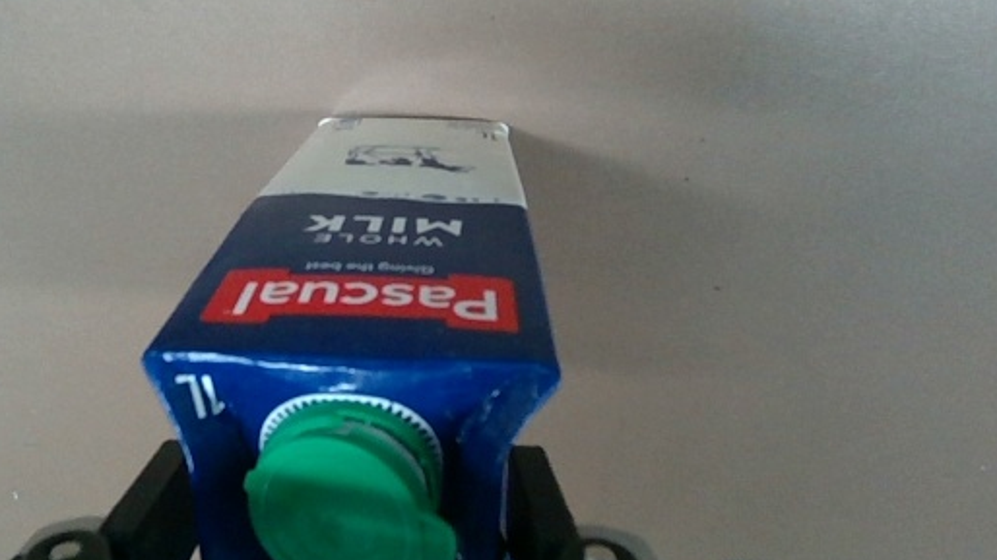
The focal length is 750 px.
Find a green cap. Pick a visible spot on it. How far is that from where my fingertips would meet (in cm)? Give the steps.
Where the fingertips would meet: at (352, 503), depth ≈ 16.4 cm
Green cap: at (344, 483), depth ≈ 11.6 cm
Forward = object depth - fingertip depth = 11.6 - 16.4 = -4.8 cm
Right of the fingertips ≈ 0.2 cm
Down from the fingertips ≈ -2.1 cm
Straight-line distance = √(forward² + right² + down²) = √((-4.8)² + 0.2² + (-2.1)²) = 5.2 cm
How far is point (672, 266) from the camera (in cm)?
31.6
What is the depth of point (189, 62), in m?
0.300
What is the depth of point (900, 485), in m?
0.345
